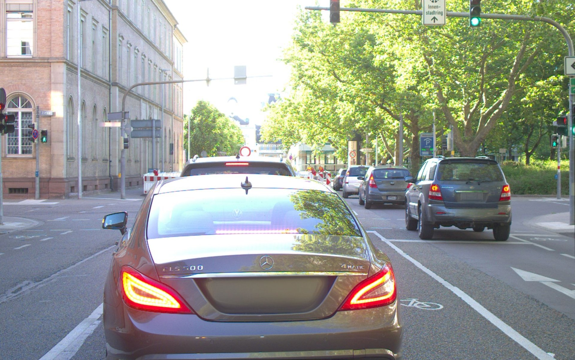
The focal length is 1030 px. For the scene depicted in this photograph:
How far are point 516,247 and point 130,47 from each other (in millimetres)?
42620

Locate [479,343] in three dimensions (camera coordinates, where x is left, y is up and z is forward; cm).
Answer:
(-168, -144, 892)

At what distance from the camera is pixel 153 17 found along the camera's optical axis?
2720 inches

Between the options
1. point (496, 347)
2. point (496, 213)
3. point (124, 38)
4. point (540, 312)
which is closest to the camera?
point (496, 347)

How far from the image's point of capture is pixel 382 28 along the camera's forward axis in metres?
55.9

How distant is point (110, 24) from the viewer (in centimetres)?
5407

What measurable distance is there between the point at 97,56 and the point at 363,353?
45889 millimetres

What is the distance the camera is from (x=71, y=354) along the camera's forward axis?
843 centimetres

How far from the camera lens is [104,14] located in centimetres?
5206

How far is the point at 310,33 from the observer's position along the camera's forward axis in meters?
70.8

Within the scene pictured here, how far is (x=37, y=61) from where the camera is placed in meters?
44.2

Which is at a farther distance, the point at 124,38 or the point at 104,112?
the point at 124,38

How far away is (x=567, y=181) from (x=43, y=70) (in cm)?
2426

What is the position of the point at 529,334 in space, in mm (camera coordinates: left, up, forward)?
(-2280, -1460, 9571)

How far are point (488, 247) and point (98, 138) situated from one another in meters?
33.4

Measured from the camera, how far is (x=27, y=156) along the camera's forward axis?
44.5 meters

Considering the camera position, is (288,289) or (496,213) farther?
(496,213)

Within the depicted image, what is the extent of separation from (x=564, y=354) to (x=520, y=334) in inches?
40.8

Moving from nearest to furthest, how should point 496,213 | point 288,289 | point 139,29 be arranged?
point 288,289 < point 496,213 < point 139,29

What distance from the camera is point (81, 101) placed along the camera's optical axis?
46.7 meters

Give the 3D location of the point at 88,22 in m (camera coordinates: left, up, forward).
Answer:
(8.60, 6.64, 44.74)

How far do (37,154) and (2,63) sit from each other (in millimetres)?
4133
